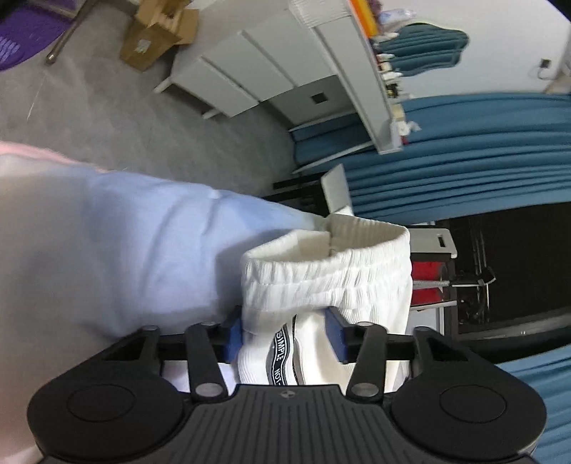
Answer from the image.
- Given the spot at pixel <294, 51> and the spot at pixel <311, 137>, return the one farther from the camera. Use a full sentence.
- For the spot at pixel <294, 51> versus the spot at pixel <311, 137>, the deeper object is the spot at pixel <311, 137>.
- Compared to the spot at pixel <231, 31>, how much farther from the lens is the spot at pixel <446, 59>? Use a full sentence.
- From the viewpoint, the spot at pixel <446, 59> is farther than the spot at pixel <231, 31> by approximately 1.3 feet.
- how far is the spot at pixel <468, 98> from the spot at pixel <311, 137> in real life
Use a full sentence.
- The estimated distance from the spot at pixel <468, 98> to the spot at pixel <311, 137> is 4.2 feet.
- What distance is the spot at pixel <468, 98> from the camera at? Use a full sentence.
- Measured from the camera, the spot at pixel <468, 98> is 4.6 feet away.
